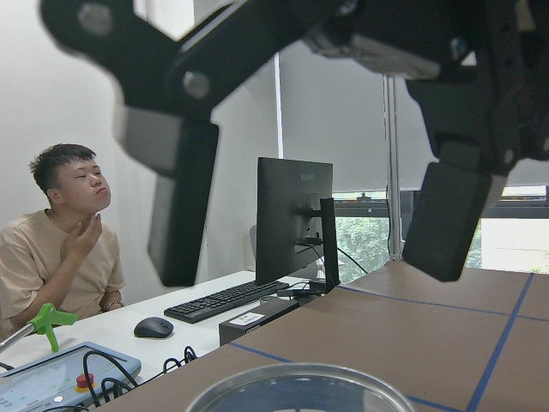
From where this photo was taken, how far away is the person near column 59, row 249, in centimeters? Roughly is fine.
134
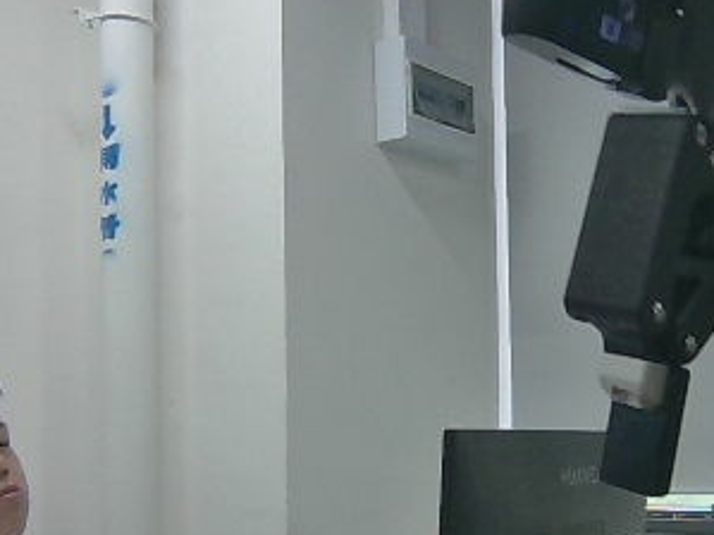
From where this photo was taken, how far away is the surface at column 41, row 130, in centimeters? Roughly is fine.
276
